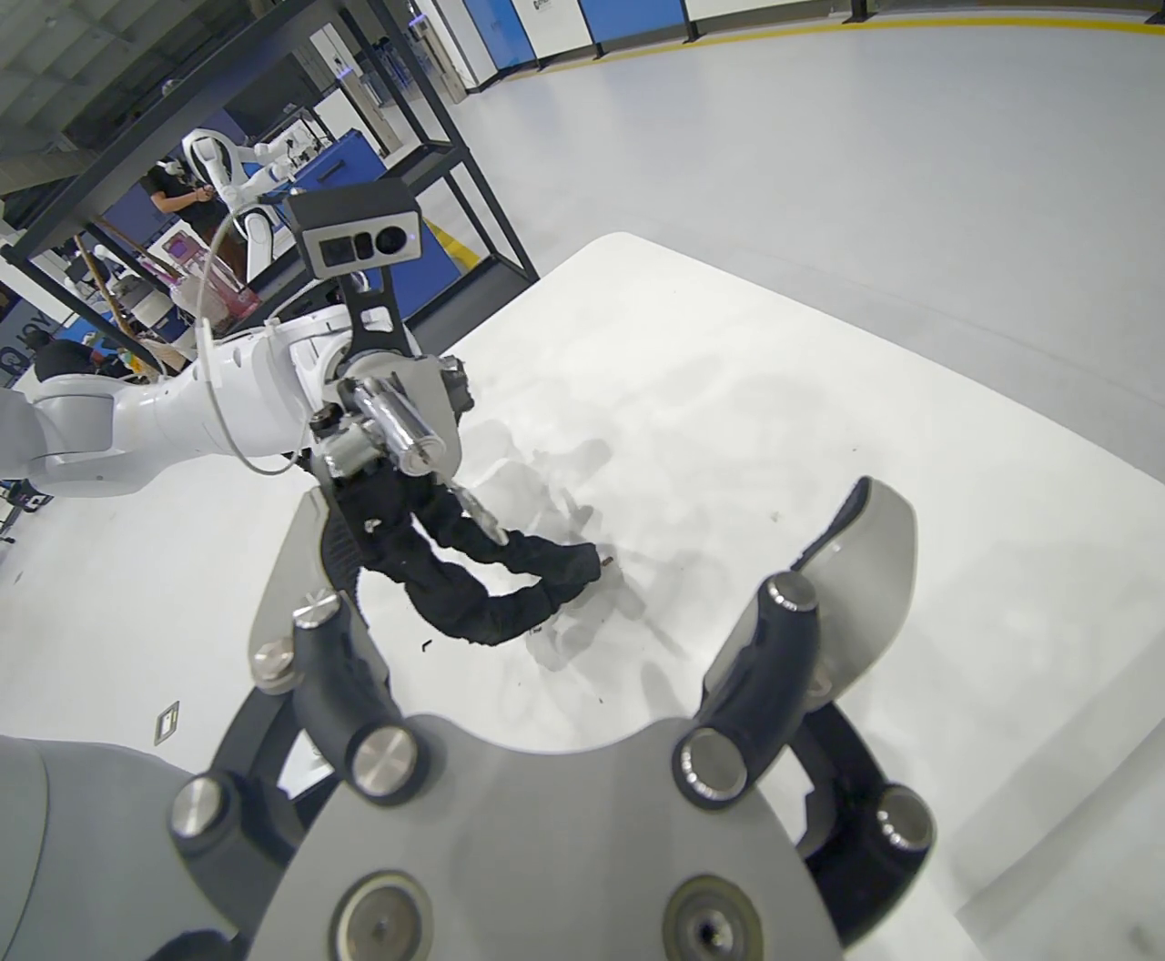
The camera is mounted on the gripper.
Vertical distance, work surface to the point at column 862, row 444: 0 mm
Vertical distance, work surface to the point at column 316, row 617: 273 mm
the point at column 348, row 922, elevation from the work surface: 281 mm
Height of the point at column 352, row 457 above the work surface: 241 mm
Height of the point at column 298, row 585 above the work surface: 272 mm
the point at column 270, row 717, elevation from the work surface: 272 mm
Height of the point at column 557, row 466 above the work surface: 0 mm
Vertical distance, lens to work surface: 328 mm
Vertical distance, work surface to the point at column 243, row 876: 276 mm
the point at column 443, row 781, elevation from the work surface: 272 mm
